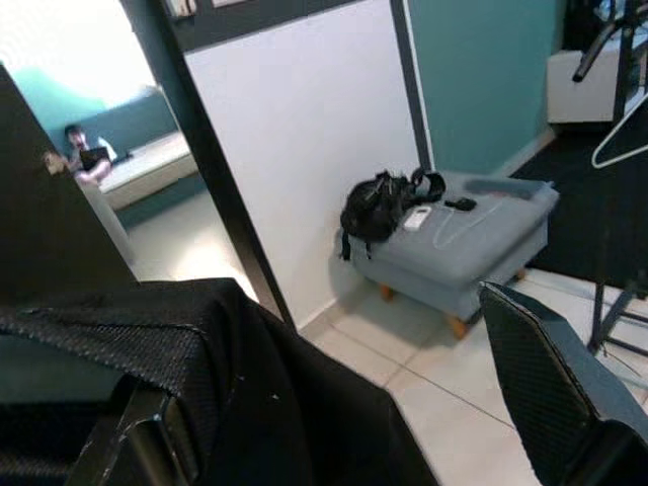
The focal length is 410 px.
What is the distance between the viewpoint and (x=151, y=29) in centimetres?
94.8

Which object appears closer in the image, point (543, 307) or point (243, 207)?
point (543, 307)

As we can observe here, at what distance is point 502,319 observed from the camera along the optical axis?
3.75 inches

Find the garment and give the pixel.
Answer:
[233,385]

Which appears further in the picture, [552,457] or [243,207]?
[243,207]

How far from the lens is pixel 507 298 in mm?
96

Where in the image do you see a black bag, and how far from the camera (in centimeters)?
(381, 201), 115.3 centimeters

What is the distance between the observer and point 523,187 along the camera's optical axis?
3.765ft

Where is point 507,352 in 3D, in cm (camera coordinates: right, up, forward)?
(4.1, -2.6, 9.2)

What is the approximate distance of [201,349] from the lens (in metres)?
0.074

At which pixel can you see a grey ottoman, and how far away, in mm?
(456, 244), 1036 mm

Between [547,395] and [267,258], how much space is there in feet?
3.704

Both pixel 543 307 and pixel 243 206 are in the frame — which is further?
pixel 243 206

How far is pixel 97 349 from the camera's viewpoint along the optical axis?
2.77 inches

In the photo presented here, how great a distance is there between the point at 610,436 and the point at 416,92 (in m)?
1.449

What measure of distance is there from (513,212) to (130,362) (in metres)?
1.153

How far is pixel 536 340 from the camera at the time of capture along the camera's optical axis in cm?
8.2

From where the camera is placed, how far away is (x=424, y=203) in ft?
3.998

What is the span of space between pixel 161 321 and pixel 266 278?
113.7cm

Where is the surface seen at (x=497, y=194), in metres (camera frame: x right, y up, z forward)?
(0.492, 0.121, 1.160)
